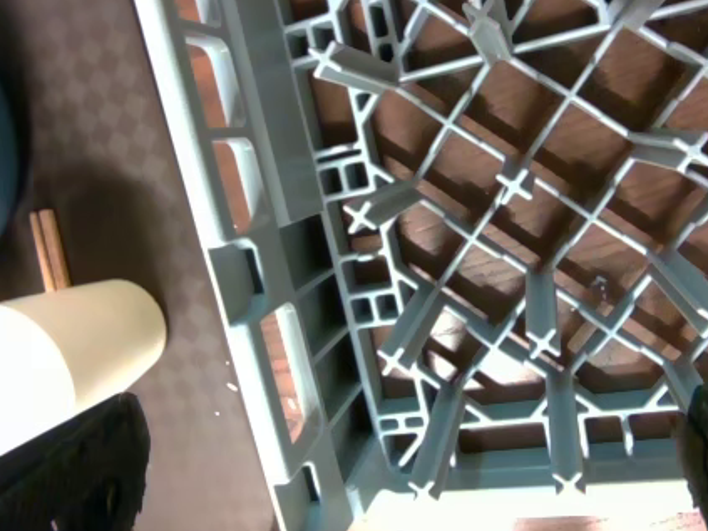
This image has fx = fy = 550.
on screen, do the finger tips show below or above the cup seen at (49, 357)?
Below
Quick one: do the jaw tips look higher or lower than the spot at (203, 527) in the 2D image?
Higher
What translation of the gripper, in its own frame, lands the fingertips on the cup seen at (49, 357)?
Left by 0.158 meters, then down by 0.076 meters, then forward by 0.123 meters
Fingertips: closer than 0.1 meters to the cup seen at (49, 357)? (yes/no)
No
